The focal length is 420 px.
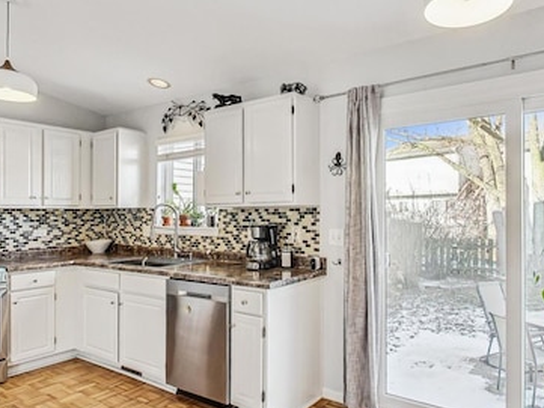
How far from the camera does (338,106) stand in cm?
305

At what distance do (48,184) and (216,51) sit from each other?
2.26 meters

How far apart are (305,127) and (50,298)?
2695mm

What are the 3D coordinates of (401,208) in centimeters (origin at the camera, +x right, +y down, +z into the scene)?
(89, 4, 279)

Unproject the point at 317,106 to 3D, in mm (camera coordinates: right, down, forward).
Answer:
(347, -695, 3139)

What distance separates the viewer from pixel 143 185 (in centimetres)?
457

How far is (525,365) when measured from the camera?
7.24ft

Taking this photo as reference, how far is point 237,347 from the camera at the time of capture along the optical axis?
8.96 ft

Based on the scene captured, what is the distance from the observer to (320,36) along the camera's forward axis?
2791 mm

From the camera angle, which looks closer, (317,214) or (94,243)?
(317,214)

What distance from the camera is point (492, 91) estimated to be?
2.36 m

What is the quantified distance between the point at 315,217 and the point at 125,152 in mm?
2230

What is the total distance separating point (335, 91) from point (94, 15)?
167 cm

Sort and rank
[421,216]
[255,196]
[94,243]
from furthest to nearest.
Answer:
[94,243] → [255,196] → [421,216]

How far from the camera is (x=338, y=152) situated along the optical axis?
3.02 meters

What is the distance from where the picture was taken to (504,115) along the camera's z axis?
235cm

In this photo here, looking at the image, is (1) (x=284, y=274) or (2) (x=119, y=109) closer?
(1) (x=284, y=274)

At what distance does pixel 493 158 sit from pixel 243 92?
209 centimetres

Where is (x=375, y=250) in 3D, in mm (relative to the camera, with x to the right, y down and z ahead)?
(688, 311, 2690)

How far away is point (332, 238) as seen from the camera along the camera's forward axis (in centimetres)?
301

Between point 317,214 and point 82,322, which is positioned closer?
point 317,214

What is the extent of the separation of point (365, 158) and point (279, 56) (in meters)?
1.01

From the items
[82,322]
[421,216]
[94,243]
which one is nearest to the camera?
[421,216]
